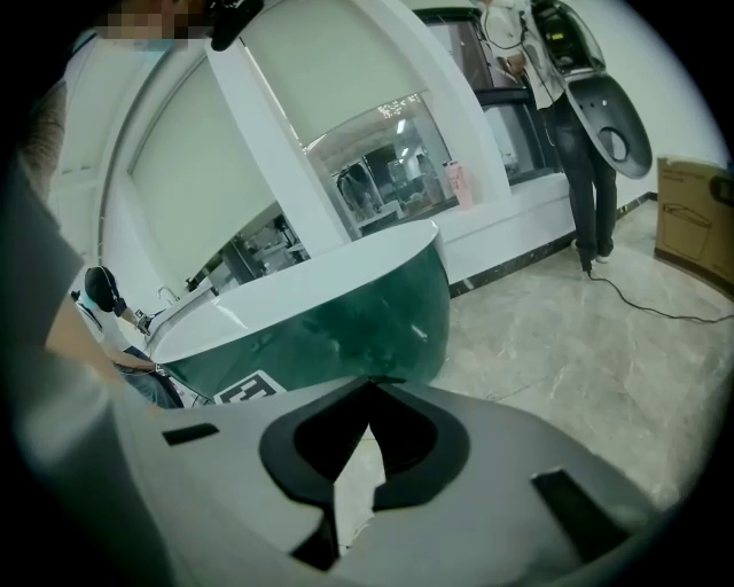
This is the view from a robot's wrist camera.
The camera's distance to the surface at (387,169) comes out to 102 centimetres.
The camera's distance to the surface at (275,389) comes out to 15 centimetres.
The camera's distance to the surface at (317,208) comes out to 80 centimetres.
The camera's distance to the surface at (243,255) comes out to 131 centimetres.
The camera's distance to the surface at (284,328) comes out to 32 centimetres.
